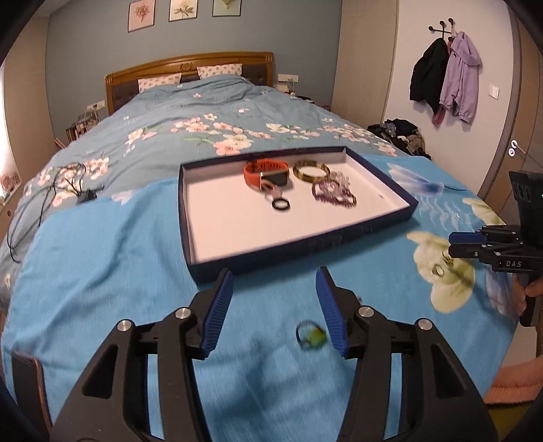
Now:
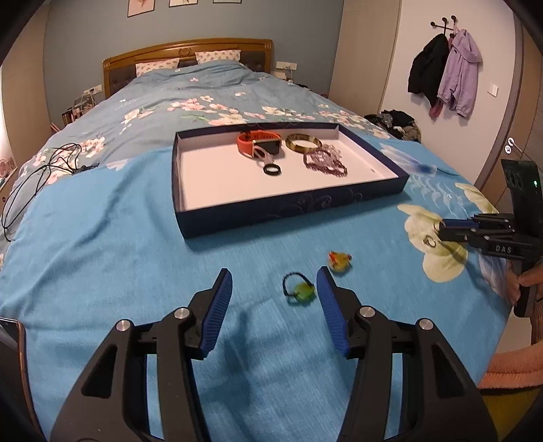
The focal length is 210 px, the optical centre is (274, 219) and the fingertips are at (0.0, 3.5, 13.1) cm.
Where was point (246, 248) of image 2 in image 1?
[259, 293]
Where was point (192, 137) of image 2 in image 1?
[198, 168]
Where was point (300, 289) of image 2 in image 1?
[312, 335]
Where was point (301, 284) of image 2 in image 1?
[313, 331]
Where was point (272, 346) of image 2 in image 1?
[286, 388]
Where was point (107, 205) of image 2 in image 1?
[115, 245]
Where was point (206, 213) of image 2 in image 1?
[218, 263]
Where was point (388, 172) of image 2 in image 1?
[397, 199]
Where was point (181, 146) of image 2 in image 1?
[186, 178]
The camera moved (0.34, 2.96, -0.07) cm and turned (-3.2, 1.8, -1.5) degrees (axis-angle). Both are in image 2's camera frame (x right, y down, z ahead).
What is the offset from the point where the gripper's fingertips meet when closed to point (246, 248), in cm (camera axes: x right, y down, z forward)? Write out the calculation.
Same point in image 1: (259, 293)
Lens distortion: too large to triangulate
Depth ≈ 17.4 cm
Right of the camera = (x - centre x) × depth / focal length = (246 - 274) × 17.4 / 210 = -2.3 cm
Down from the camera = (y - centre y) × depth / focal length = (248 - 219) × 17.4 / 210 = 2.4 cm
Offset = (right, down, depth) - fingertips = (-2.3, 2.4, 17.4) - (0.0, 3.5, 13.1) = (-2.3, -1.1, 4.3) cm
If I closed now, would that point be between the fingertips? no
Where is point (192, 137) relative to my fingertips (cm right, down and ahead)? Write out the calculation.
Same point in image 1: (198, 168)
Lens distortion: too large to triangulate
Depth ≈ 28.2 cm
Right of the camera ≈ -12.2 cm
Down from the camera ≈ -12.3 cm
Offset = (right, down, depth) - fingertips = (-12.2, -12.3, 28.2) - (0.0, 3.5, 13.1) = (-12.2, -15.8, 15.1) cm
If I closed now, would that point be between the fingertips? no
